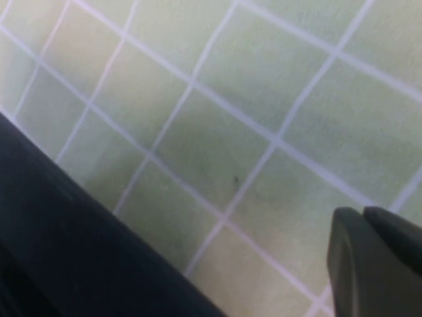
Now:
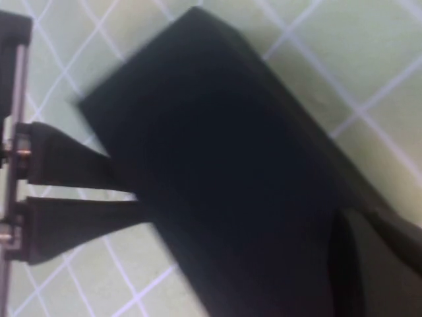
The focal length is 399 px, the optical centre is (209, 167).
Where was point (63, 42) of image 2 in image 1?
out of view
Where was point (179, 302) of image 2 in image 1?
out of view
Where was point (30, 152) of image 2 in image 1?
out of view
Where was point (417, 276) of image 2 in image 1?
on the gripper
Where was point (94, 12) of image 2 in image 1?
out of view
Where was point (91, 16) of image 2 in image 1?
out of view
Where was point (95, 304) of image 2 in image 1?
out of view
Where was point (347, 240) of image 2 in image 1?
on the gripper
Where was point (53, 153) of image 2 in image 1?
out of view
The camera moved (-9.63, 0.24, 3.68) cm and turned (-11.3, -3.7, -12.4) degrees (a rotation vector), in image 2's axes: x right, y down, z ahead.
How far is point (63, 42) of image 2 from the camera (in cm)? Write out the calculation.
Same point in image 1: out of view, so can't triangulate
Depth by eye ≈ 29.8 cm
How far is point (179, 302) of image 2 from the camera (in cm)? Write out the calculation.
Same point in image 1: out of view, so can't triangulate
Depth by eye ≈ 22.8 cm
